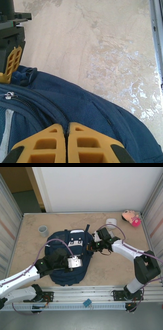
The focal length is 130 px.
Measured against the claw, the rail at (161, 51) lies right.
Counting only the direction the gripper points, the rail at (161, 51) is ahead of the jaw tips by 20.0 cm.
